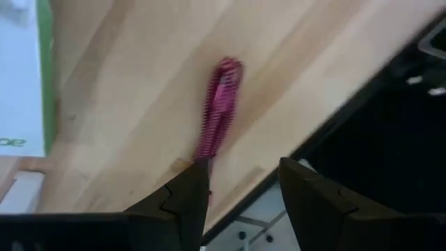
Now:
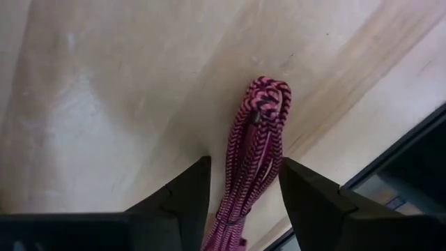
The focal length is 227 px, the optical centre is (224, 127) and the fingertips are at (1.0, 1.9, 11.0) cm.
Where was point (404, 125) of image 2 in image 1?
[324, 112]
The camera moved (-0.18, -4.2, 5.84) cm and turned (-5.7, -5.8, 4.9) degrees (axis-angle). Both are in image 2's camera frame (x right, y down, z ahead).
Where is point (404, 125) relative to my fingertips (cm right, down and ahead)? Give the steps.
Match in image 1: (324, 112)
Lens distortion: small
Corrected for the turn = (324, 112) rotated by (5.7, 5.8, -4.9) degrees = (352, 78)
Parallax in x = 352 - 404 = -52 px
Pixels from centre = 352 - 224 = 128 px
Depth = (focal length · move right - pixels from centre · move ahead) / parallax = (227 · (-0.18) - 128 · 5.84) / (-52) = (-40.86 - 747.52) / (-52) = -788.38 / (-52) = 15.2 cm
Right of the camera ≈ 12.2 cm
Down from the camera ≈ -0.2 cm
From the fingertips = (right, down, depth) - fingertips = (12.2, -0.2, 15.2) - (1.0, 1.9, 11.0) = (11.2, -2.1, 4.2) cm
Between the fingers? no
